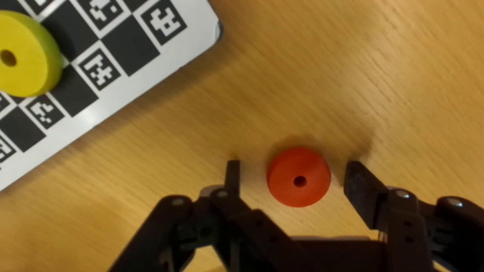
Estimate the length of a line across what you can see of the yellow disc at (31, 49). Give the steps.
Physical size ≈ 3.4 cm
Opposite edges: (31, 18), (31, 96)
Size in pixels = 96 - 18 = 78 px
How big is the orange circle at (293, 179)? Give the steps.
Physical size ≈ 3.6 cm
Opposite edges: (270, 190), (326, 164)
Size in pixels = √((326 - 270)² + (190 - 164)²) = 62 px
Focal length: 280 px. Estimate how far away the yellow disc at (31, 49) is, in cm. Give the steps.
Depth = focal length × physical size / size in pixels = 280 × 3.4 / 78 = 12.2 cm
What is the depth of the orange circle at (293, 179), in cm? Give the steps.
Depth = focal length × physical size / size in pixels = 280 × 3.6 / 62 = 16.3 cm
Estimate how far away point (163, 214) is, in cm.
10.5
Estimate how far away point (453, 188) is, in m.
0.171
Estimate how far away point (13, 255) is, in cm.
19.6
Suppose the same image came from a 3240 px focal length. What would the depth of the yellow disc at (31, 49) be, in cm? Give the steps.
Depth = focal length × physical size / size in pixels = 3240 × 3.4 / 78 = 141.2 cm
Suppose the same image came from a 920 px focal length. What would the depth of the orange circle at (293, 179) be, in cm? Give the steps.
Depth = focal length × physical size / size in pixels = 920 × 3.6 / 62 = 53.4 cm
